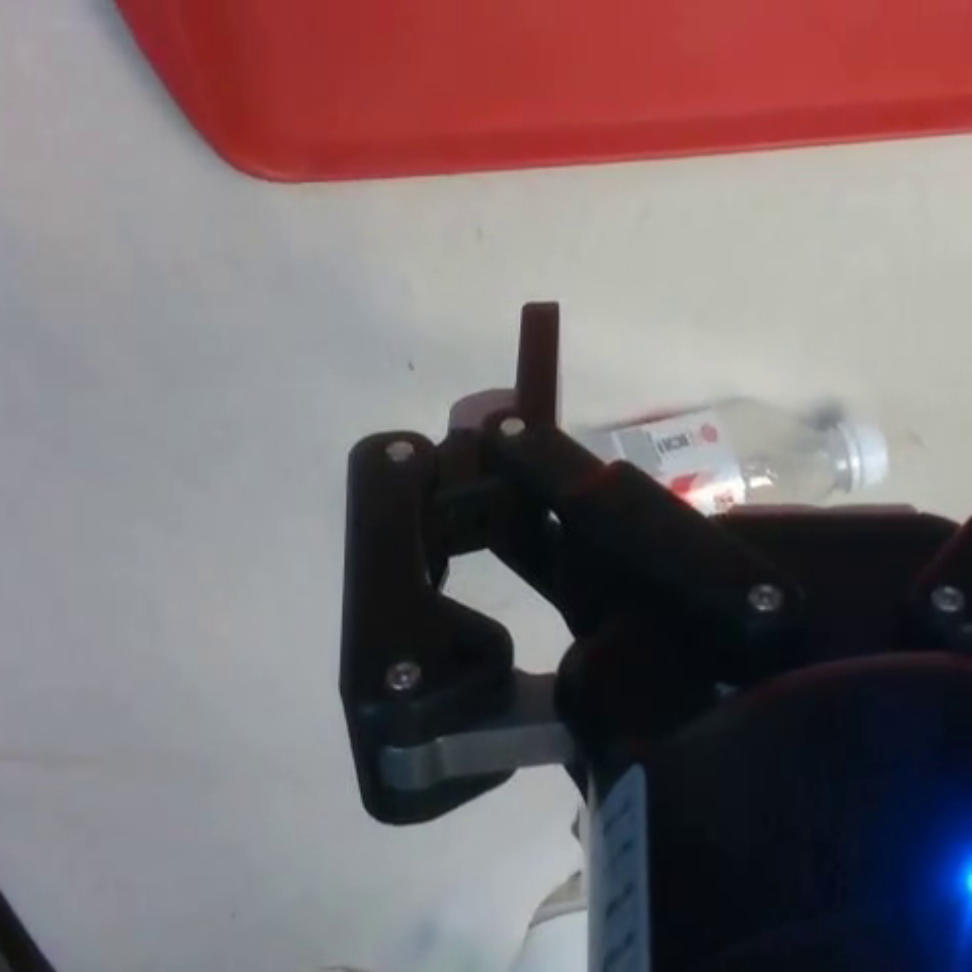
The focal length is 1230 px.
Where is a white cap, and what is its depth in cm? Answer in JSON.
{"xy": [865, 440], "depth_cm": 55.7}
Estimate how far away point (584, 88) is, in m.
0.450
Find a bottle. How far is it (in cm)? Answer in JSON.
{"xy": [725, 454], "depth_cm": 53.6}
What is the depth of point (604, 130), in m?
0.459
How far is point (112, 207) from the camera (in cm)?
44.9
